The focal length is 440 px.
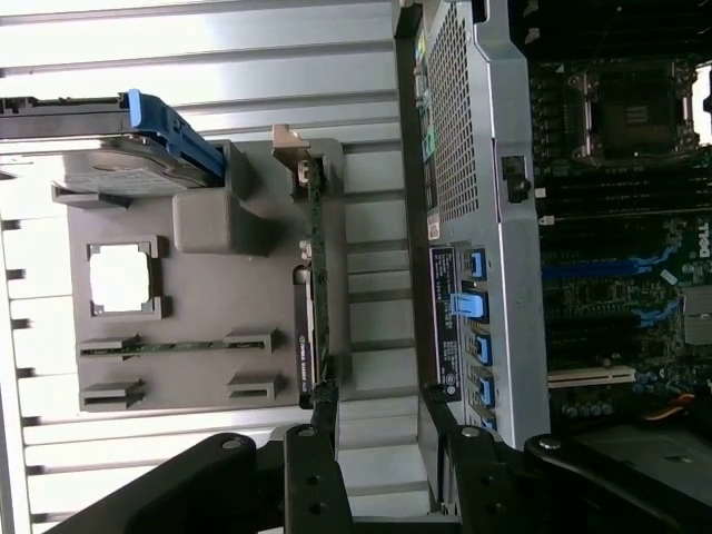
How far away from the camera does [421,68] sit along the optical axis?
316 millimetres

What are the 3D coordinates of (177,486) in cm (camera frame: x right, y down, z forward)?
(-3.4, 4.1, 8.3)

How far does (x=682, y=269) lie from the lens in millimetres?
337

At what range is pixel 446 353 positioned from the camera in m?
0.338

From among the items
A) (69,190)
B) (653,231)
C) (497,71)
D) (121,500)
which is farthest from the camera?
(653,231)

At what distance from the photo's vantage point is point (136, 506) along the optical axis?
0.251 feet

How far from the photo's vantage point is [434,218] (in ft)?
1.022

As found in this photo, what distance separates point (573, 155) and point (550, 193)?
3.4 centimetres

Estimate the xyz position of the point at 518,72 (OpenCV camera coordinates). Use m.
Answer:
(0.068, -0.083, 0.181)

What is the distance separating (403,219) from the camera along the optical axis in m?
0.352

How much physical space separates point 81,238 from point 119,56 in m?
0.149

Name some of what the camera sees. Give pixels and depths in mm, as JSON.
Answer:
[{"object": "gpu", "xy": [313, 278], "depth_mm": 274}]

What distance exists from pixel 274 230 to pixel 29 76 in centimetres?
23.5

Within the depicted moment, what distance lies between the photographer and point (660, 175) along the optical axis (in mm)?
332

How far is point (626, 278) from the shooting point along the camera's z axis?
0.336m

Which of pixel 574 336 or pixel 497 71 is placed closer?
pixel 497 71

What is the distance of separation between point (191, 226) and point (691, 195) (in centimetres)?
36.0

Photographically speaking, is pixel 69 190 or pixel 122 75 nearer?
pixel 69 190
